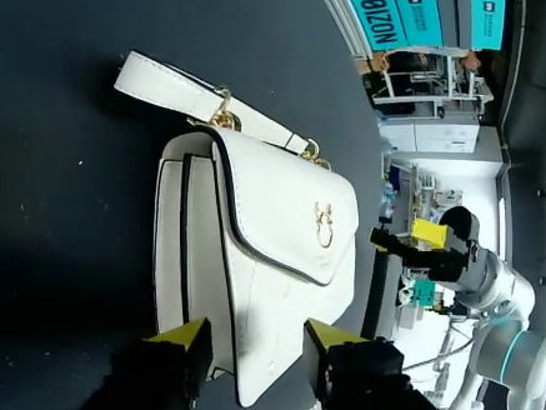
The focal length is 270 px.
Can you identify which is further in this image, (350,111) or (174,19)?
(350,111)

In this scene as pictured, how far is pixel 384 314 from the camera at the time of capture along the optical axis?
1083mm

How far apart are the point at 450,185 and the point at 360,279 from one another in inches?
204.05

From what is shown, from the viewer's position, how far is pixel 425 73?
271.7 centimetres

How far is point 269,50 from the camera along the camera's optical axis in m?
0.22

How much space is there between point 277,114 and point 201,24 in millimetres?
109

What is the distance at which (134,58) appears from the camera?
8.9cm

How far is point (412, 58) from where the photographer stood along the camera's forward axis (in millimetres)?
2543

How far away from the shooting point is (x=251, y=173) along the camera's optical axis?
11.5 centimetres

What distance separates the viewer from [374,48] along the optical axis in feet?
2.87

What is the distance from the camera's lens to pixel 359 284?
53.6 centimetres

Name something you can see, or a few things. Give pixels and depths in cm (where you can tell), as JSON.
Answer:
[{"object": "white strap", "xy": [170, 88], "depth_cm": 11.0}, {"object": "gold clasp", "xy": [324, 225]}]

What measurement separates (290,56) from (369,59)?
904 mm

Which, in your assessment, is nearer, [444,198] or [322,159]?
[322,159]

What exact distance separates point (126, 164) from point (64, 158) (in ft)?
0.11

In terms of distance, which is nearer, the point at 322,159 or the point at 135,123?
the point at 135,123

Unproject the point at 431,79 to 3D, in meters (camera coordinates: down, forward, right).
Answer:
(-1.764, 2.859, 2.184)

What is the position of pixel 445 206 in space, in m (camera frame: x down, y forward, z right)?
(-0.039, 4.410, 3.395)
